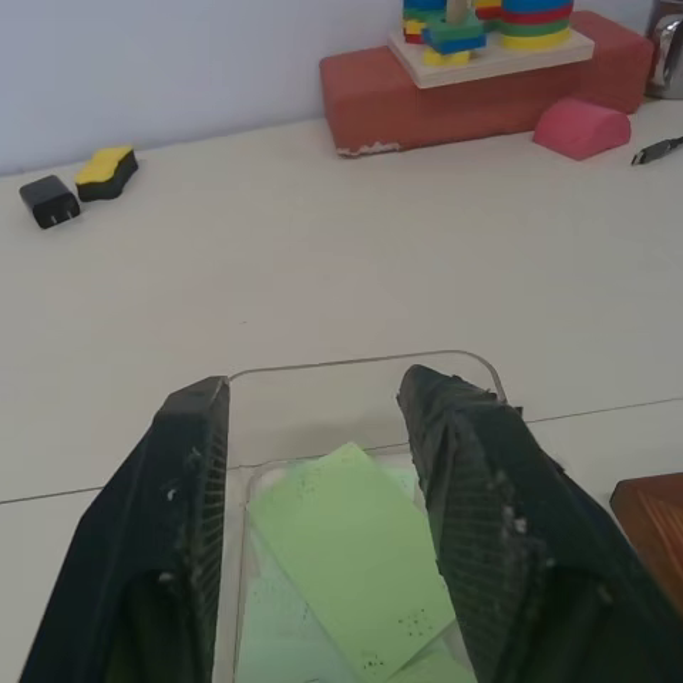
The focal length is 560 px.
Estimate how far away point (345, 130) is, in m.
0.460
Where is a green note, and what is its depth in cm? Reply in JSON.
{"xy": [340, 527], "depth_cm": 20.6}
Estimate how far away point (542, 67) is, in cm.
42.2
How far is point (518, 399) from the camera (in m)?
0.250
